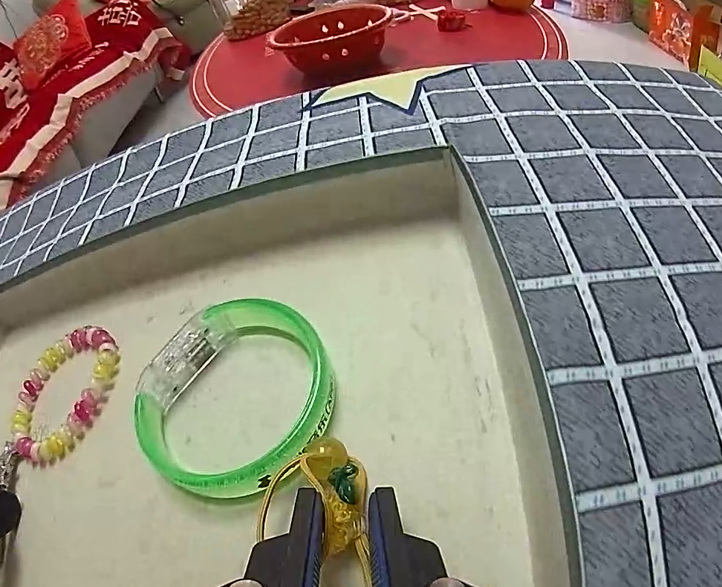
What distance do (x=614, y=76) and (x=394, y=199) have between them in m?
0.223

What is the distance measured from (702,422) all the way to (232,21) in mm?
1076

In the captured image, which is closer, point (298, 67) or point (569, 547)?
point (569, 547)

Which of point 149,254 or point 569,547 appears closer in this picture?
point 569,547

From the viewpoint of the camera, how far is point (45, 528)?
13.9 centimetres

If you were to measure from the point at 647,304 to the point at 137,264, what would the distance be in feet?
0.744

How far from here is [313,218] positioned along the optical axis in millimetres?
196

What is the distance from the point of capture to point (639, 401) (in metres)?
0.131

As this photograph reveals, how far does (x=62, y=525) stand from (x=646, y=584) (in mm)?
213

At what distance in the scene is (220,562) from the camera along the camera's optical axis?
4.78 inches

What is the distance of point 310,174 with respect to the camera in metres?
0.187

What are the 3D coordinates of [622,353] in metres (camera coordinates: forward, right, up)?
(0.143, 0.094, -0.017)

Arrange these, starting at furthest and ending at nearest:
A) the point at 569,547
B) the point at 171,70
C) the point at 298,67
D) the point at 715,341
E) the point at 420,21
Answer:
the point at 171,70, the point at 420,21, the point at 298,67, the point at 715,341, the point at 569,547

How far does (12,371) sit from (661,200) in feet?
1.181

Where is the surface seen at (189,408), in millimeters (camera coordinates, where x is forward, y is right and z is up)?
(161, -66, -42)

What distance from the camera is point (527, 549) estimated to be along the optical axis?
109mm

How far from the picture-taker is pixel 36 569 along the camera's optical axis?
127 millimetres

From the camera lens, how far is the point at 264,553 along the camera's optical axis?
0.269ft

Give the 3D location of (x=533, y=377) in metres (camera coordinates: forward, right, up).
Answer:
(0.113, 0.046, -0.020)

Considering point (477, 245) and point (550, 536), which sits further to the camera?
point (477, 245)

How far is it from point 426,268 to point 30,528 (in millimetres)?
204

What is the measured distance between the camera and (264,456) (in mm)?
131

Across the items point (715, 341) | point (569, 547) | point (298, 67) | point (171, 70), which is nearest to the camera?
point (569, 547)
